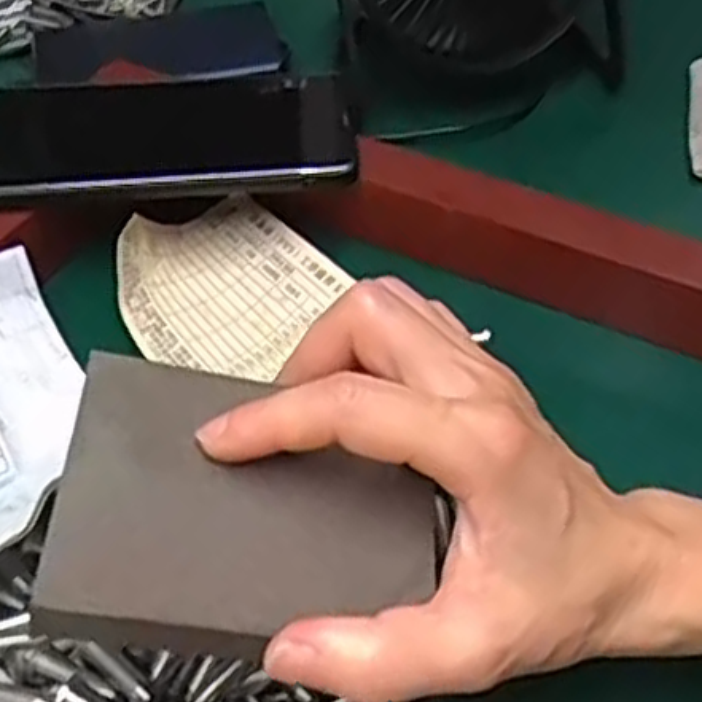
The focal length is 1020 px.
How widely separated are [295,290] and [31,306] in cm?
10.6

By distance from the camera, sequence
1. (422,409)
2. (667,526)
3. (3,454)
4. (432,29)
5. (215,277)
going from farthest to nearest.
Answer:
(432,29)
(215,277)
(3,454)
(667,526)
(422,409)

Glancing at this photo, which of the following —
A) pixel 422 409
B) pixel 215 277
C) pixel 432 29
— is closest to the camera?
pixel 422 409

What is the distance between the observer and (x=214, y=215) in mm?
466

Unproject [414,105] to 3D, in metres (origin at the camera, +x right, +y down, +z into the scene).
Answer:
(0.032, -0.122, 0.500)

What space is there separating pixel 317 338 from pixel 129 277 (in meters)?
0.17

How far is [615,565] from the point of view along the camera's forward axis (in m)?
0.27

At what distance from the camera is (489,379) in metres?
0.27

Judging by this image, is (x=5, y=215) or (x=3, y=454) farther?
(x=5, y=215)

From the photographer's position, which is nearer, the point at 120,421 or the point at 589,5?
the point at 120,421

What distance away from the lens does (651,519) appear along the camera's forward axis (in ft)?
0.94

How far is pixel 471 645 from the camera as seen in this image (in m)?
0.25

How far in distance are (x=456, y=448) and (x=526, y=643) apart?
0.165 feet

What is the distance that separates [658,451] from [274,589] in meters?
0.21

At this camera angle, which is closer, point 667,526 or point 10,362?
point 667,526

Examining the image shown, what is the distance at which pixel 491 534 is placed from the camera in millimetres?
255

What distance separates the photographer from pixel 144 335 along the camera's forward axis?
16.16 inches

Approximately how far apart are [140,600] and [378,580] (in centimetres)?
6.0

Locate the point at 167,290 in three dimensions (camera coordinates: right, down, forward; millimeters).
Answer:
(-78, -26, 432)

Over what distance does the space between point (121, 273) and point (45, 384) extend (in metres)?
0.05

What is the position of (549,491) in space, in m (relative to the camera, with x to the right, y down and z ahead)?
(0.050, 0.035, 0.260)

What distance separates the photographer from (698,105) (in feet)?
1.63

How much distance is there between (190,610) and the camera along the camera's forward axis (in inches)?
9.75
